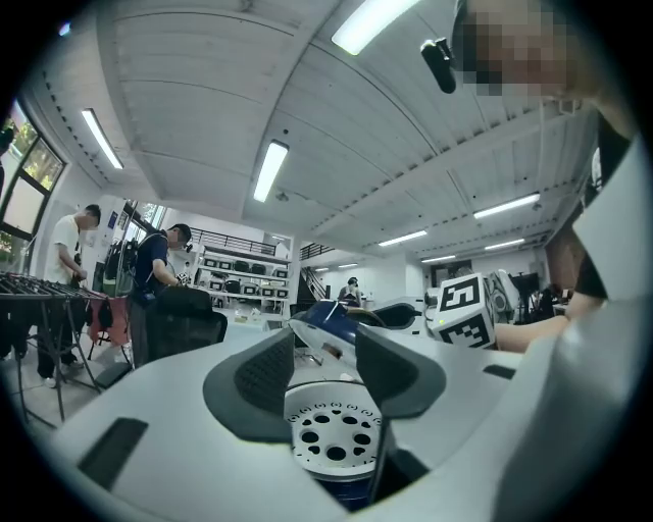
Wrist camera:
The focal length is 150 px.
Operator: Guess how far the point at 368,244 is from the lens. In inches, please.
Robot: The point at 368,244 appears at a camera distance of 183.3 in.
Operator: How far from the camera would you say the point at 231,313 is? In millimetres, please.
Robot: In camera coordinates, the point at 231,313 has a depth of 2313 mm.
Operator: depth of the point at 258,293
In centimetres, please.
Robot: The point at 258,293 is at a depth of 280.9 cm.
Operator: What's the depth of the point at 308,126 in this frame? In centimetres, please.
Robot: From the viewpoint of this photo, the point at 308,126 is 132.5 cm away.
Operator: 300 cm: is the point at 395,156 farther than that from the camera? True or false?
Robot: False
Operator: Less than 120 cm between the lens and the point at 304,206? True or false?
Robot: False
